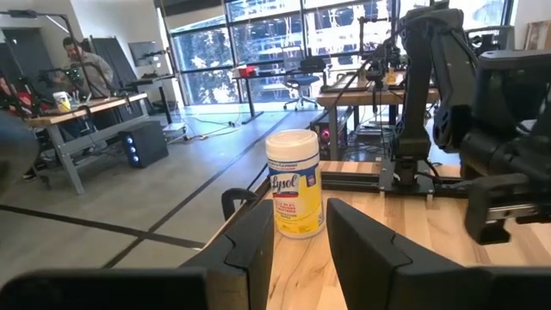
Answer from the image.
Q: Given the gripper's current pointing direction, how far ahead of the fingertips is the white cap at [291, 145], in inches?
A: The white cap at [291, 145]: 15.7 inches.
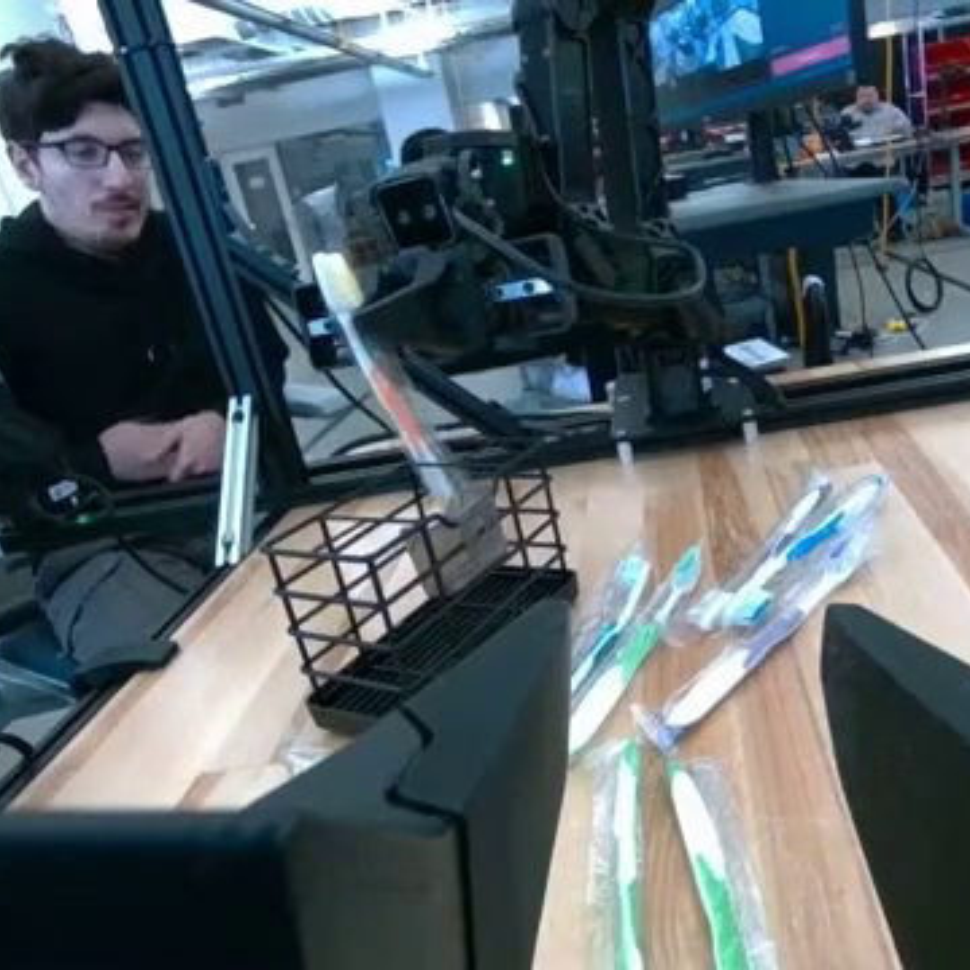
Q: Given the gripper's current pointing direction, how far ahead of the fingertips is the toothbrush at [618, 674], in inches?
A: The toothbrush at [618, 674]: 10.9 inches.
